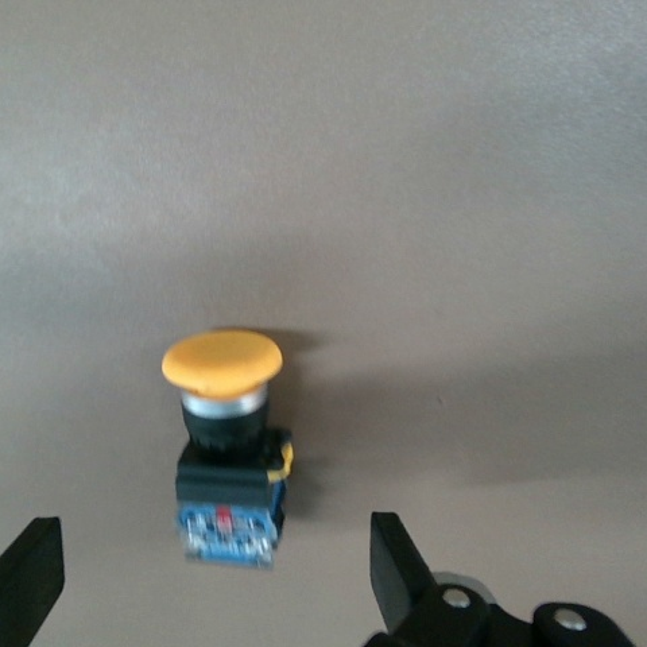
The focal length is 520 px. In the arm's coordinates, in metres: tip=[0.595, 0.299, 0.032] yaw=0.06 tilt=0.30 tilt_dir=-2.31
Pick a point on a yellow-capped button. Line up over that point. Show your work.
Yellow-capped button: at (225, 445)
Where the gripper would land: (229, 503)
Error right in the image ≈ -0.001 m
Error up in the image ≈ 0.021 m
Image right, in the arm's axes = (cos(yaw), sin(yaw)) = (cos(0.06), sin(0.06)) = (0.998, 0.060)
Image up, in the arm's axes = (-sin(yaw), cos(yaw)) = (-0.060, 0.998)
Move = error right × image right + error up × image up = -0.001 × (0.998, 0.060) + 0.021 × (-0.060, 0.998) = (-0.002, 0.021) m
New position = tip + move = (0.595, 0.299) + (-0.002, 0.021) = (0.593, 0.320) m
Distance to move = √((-0.002)² + 0.021²) = 0.021 m
Lined up already (within 0.02 m)? 0.021 ≥ 0.02, so no
